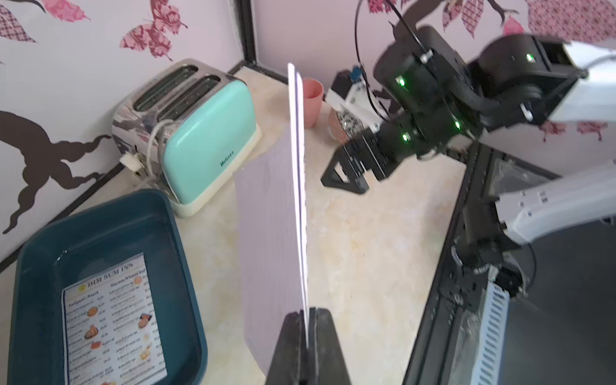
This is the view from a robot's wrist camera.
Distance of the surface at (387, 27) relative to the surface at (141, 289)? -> Between the surface at (141, 289) and the surface at (387, 27), the distance is 29.1 inches.
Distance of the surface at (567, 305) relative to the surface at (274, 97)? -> Between the surface at (274, 97) and the surface at (567, 305), the distance is 31.0 inches.
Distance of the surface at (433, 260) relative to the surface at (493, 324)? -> Between the surface at (493, 324) and the surface at (433, 260), the distance is 5.3 inches.
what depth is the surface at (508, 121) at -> The camera's distance to the surface at (508, 121) comes out to 11.5 inches.
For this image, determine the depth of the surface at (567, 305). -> Relative to the camera, the surface at (567, 305) sits at a depth of 22.7 inches.
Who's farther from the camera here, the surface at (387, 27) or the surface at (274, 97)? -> Of the surface at (387, 27) and the surface at (274, 97), the camera is farther from the surface at (274, 97).
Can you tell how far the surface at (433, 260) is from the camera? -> The photo places the surface at (433, 260) at a depth of 24.2 inches.
